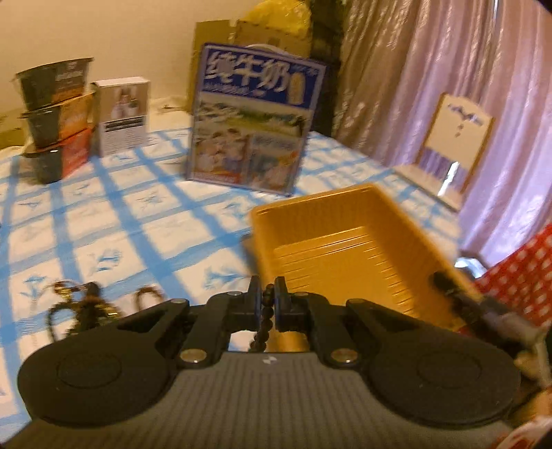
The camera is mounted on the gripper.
From where the picture was taken, point (299, 70) is about 395 mm away.
In terms of distance to the camera, between point (159, 155) and point (208, 330) the larger belongs to point (159, 155).
From the viewpoint of this photo, point (340, 323) is 76 mm away.
